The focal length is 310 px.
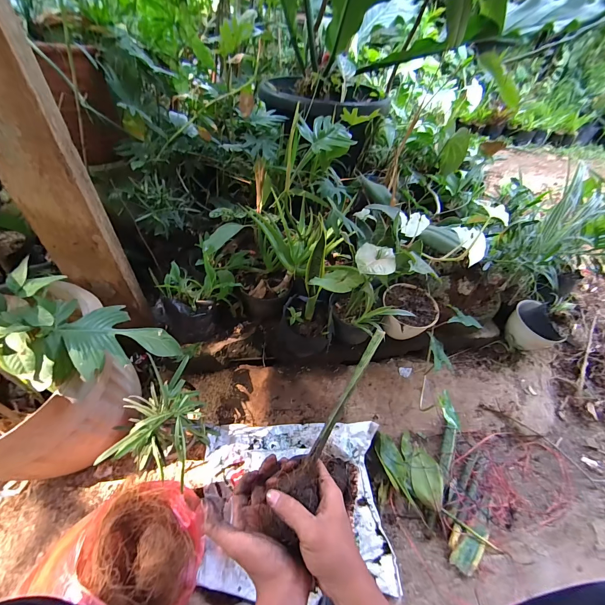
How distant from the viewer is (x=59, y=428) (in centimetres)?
49.7

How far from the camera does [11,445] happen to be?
0.45 m

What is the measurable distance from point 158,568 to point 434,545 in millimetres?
537

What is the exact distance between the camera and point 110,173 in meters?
1.00

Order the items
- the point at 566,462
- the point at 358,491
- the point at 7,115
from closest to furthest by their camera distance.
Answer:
the point at 7,115 < the point at 358,491 < the point at 566,462

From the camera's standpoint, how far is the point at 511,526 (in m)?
0.68

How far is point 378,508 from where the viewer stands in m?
0.69

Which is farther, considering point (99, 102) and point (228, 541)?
point (99, 102)

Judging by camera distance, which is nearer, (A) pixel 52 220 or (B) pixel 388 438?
(A) pixel 52 220

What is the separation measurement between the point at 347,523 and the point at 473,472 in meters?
0.55

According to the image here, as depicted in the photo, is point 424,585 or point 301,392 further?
point 301,392

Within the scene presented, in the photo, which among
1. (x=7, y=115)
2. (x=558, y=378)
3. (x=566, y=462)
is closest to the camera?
(x=7, y=115)

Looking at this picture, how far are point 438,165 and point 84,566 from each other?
1502mm

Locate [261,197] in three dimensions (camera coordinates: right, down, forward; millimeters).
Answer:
(-111, -288, 839)

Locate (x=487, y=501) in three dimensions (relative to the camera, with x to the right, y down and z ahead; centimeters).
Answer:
(42.2, 45.6, 69.4)

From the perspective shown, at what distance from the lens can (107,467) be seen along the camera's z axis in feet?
2.13

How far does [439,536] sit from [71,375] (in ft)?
2.51

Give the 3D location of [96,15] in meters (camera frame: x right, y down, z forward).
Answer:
(-0.533, -0.742, 0.800)

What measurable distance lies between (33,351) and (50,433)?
0.481 feet

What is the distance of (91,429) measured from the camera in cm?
55.7

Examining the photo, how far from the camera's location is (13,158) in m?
0.50

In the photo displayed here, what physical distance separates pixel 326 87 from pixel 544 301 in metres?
0.98

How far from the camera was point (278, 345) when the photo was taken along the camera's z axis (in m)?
0.82
